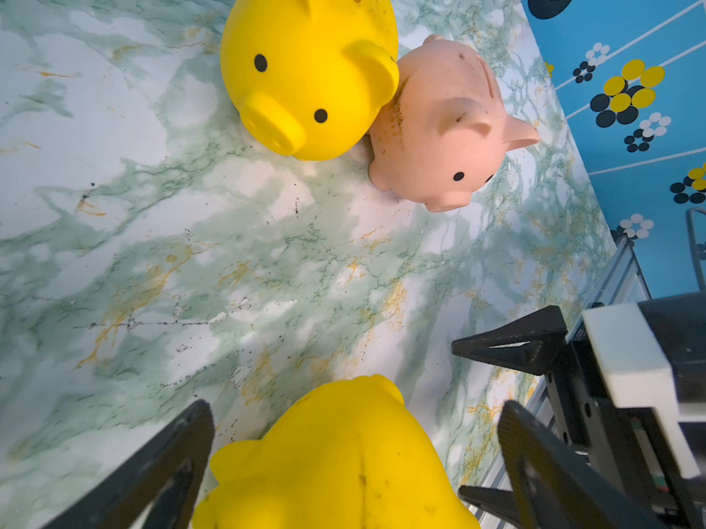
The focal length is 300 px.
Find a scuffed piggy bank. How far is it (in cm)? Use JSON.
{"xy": [307, 54], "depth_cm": 14.4}
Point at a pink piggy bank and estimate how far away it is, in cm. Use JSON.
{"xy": [443, 131], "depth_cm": 19.3}
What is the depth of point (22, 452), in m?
0.133
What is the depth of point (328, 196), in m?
0.240
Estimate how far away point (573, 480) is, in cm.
6.3
